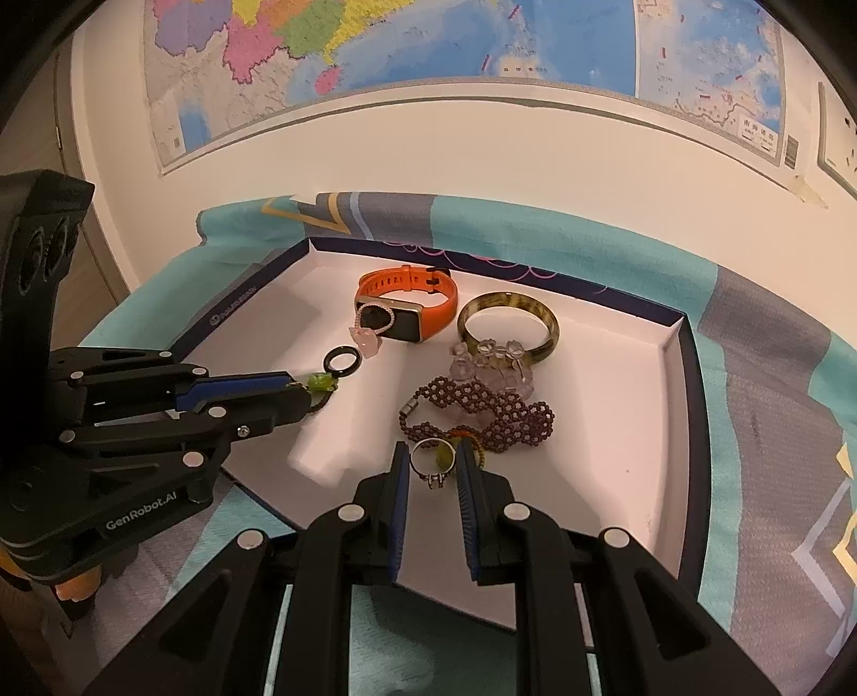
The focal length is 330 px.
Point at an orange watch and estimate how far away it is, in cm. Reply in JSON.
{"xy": [415, 322], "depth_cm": 18.4}
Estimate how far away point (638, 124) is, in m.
0.156
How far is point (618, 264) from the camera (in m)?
0.222
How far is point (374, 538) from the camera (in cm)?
7.4
